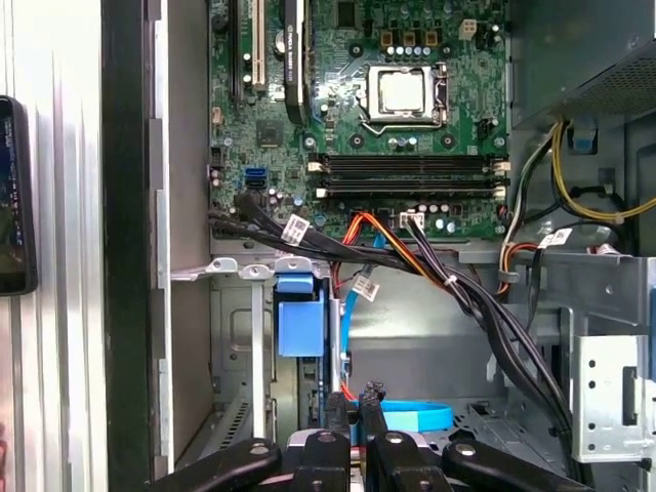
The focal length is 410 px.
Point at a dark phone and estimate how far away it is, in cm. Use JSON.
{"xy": [18, 277], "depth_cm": 33.7}
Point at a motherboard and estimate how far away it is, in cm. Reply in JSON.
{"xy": [354, 107], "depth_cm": 33.2}
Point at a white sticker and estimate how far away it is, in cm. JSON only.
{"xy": [297, 226], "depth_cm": 26.0}
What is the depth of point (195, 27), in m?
0.297
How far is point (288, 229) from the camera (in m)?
0.263
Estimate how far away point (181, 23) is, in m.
0.269
